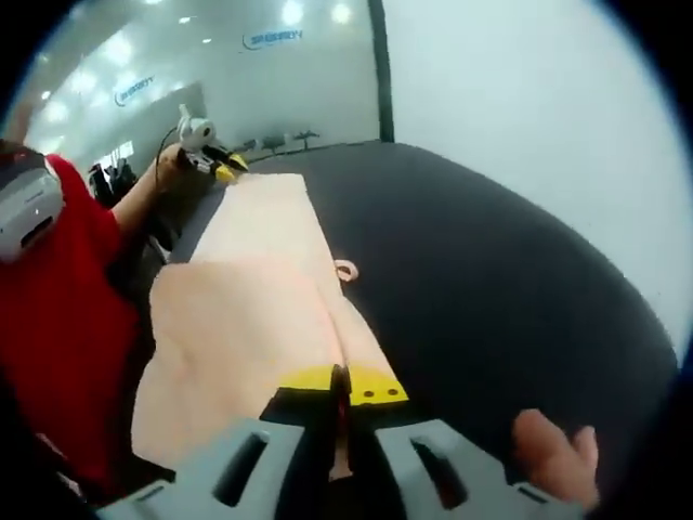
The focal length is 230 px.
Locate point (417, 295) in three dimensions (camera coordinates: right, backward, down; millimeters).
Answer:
(62, -188, 31)

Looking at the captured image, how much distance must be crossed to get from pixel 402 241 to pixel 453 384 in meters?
0.17

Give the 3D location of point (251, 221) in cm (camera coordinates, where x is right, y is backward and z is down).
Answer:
(-13.7, -31.2, -5.5)

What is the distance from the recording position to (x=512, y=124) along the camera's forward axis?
13.58 inches

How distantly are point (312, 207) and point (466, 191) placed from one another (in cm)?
29.2

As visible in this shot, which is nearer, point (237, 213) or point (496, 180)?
point (237, 213)

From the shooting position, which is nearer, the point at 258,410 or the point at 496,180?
the point at 258,410

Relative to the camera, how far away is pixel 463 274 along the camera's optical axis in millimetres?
203

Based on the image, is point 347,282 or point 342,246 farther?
point 342,246

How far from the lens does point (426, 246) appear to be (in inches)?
9.63

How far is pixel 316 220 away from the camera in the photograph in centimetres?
30.2

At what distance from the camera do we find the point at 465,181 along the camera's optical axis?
0.43 meters

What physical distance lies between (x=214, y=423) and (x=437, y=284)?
20.4 cm

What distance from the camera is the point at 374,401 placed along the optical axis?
0.245ft

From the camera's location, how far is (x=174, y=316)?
140mm

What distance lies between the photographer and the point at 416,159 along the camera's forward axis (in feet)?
1.93

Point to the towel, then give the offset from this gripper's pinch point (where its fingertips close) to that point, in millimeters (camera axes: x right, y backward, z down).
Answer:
(261,315), offset (-71, -25, -15)

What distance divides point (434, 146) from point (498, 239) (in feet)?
1.86
